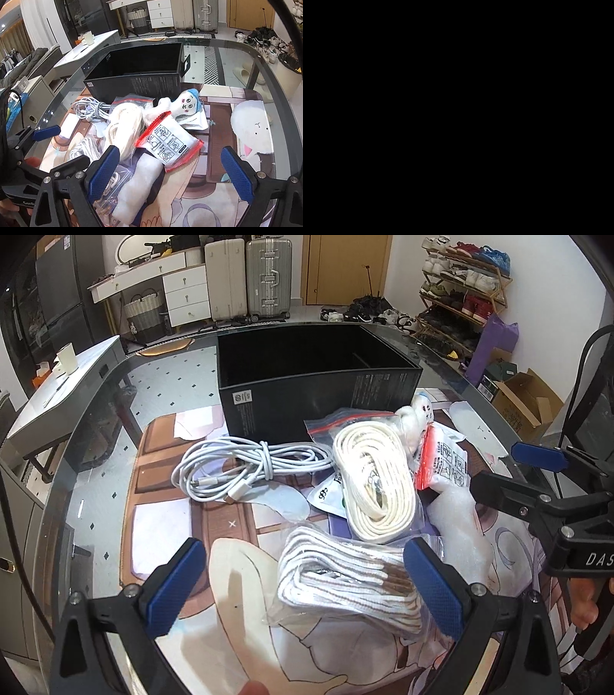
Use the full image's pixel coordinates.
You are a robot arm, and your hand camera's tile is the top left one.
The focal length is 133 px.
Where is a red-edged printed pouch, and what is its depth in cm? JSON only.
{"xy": [170, 143], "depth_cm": 15.3}
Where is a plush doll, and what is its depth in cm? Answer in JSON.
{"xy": [186, 104], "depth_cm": 18.9}
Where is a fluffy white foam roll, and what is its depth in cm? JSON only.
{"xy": [138, 186], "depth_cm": 12.7}
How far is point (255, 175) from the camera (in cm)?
6.3
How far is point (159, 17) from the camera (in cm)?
157.5
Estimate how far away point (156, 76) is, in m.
0.179
